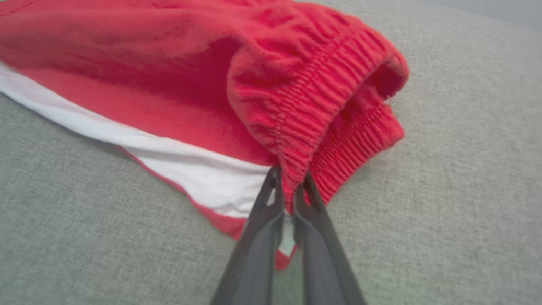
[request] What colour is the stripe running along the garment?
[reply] White
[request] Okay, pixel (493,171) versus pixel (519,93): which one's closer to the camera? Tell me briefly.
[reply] That would be pixel (493,171).
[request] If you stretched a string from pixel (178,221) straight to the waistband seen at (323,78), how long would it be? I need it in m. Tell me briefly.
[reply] Estimated: 0.085 metres.
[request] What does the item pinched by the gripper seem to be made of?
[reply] It seems to be made of soft fabric with a gathered, elasticated edge.
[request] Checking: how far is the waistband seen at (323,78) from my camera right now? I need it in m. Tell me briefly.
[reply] About 0.093 metres.
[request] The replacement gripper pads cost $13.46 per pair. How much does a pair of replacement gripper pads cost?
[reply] A pair of replacement gripper pads costs $13.46.
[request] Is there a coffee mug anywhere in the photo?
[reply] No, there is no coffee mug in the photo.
